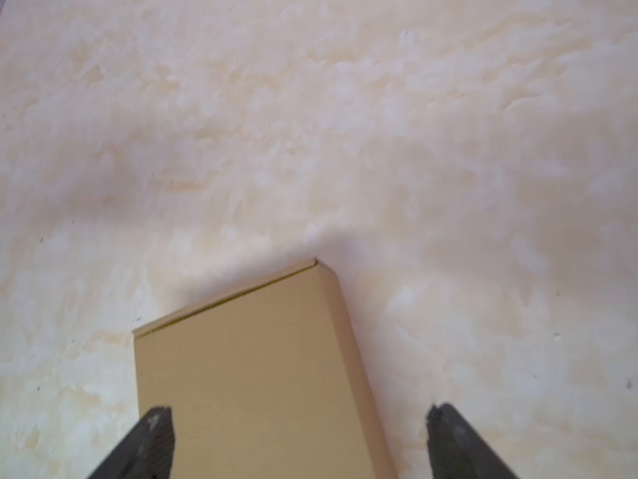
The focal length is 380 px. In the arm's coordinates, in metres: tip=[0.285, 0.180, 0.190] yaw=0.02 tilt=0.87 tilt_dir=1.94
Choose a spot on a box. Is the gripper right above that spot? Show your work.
Box: at (284, 467)
Where the gripper would land: (398, 379)
Gap right in the picture: about -0.061 m
Gap up in the picture: about -0.042 m
Picture right, in the arm's axes = (cos(yaw), sin(yaw)) = (cos(0.02), sin(0.02)) = (1.000, 0.020)
Picture up, in the arm's axes = (-sin(yaw), cos(yaw)) = (-0.020, 1.000)
Move = gap right * picture right + gap up * picture up = -0.061 * (1.000, 0.020) + (-0.042) * (-0.020, 1.000) = (-0.060, -0.043) m
Target = tip + move = (0.285, 0.180) + (-0.060, -0.043) = (0.225, 0.137) m
Length of the move = sqrt((-0.060)^2 + (-0.043)^2) = 0.074 m
Lined up (within 0.02 m)? 0.074 >= 0.02, so no
